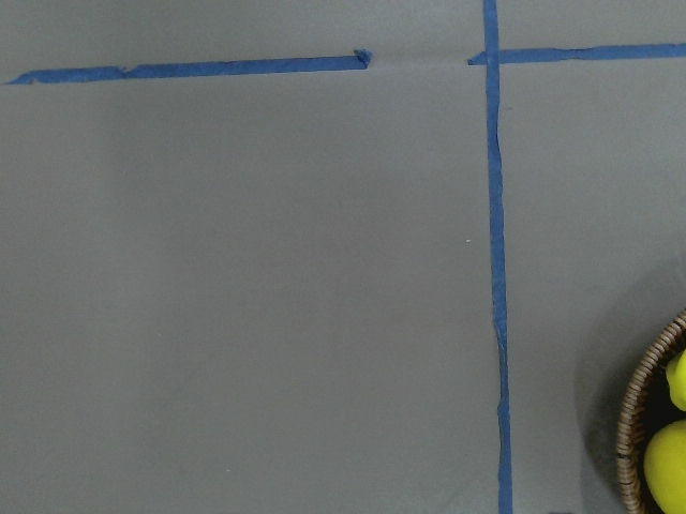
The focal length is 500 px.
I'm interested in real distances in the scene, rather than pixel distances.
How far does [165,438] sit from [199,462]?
3.0 centimetres

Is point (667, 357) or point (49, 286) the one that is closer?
point (667, 357)

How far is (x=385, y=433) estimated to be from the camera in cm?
36.1

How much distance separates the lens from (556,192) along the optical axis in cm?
35.9

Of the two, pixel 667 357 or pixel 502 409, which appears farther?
pixel 502 409

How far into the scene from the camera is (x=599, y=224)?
0.359 metres

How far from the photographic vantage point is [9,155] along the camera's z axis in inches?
14.17

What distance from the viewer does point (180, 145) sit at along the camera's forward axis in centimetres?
36.0

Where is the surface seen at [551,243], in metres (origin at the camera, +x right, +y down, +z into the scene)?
(0.150, -0.009, 0.359)

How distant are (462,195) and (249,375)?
203 millimetres

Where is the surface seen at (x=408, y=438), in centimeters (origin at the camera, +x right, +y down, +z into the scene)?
(4.7, 13.4, 36.1)

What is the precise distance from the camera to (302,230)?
0.360 m

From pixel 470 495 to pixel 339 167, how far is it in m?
0.257

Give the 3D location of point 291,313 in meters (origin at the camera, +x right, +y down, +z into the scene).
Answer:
(-0.039, 0.042, 0.361)

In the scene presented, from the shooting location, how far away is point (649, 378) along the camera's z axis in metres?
0.322

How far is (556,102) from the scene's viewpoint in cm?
35.9

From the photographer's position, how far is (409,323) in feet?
1.183

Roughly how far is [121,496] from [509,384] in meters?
0.295

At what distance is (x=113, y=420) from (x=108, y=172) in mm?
181

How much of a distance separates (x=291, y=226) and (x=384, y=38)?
0.152 meters
